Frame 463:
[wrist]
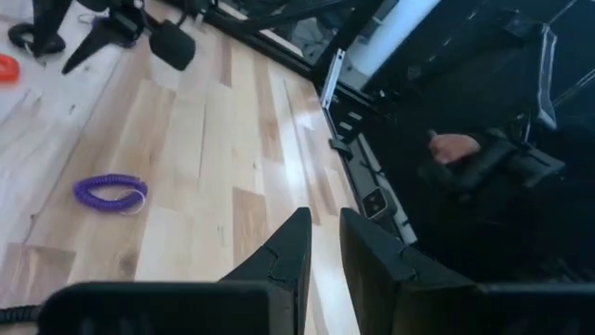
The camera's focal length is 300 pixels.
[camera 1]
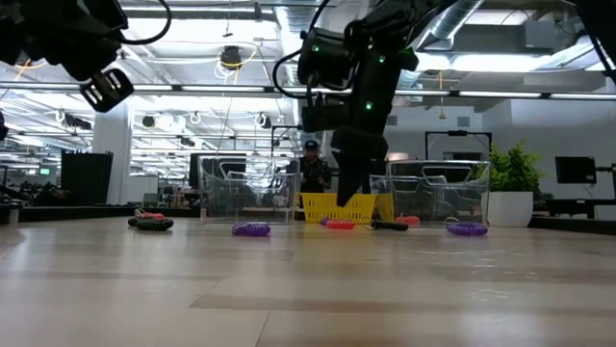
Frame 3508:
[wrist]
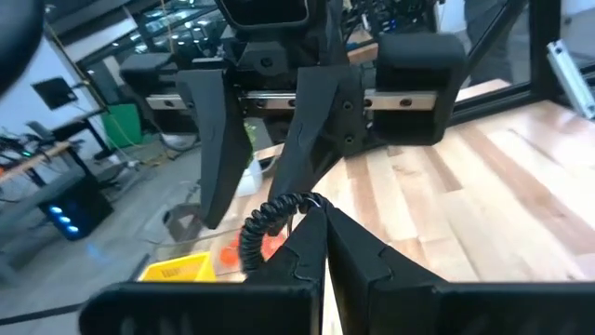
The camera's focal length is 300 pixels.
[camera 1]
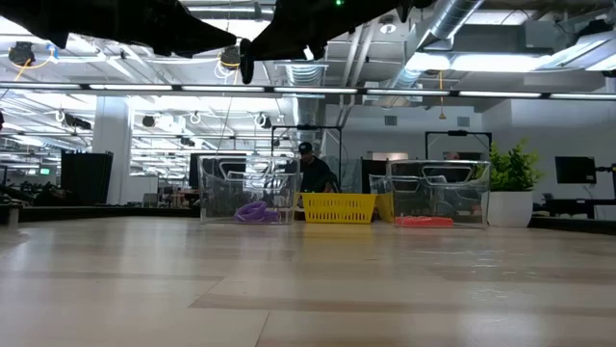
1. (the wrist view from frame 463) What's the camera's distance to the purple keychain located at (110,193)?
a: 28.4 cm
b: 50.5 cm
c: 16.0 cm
a
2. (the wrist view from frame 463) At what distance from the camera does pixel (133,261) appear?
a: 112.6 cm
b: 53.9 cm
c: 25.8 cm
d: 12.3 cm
c
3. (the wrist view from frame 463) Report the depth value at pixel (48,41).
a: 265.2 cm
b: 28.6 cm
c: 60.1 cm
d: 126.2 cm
b
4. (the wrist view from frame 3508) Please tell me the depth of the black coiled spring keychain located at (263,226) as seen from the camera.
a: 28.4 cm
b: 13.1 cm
b
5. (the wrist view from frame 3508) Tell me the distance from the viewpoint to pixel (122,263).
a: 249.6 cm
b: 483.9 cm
a
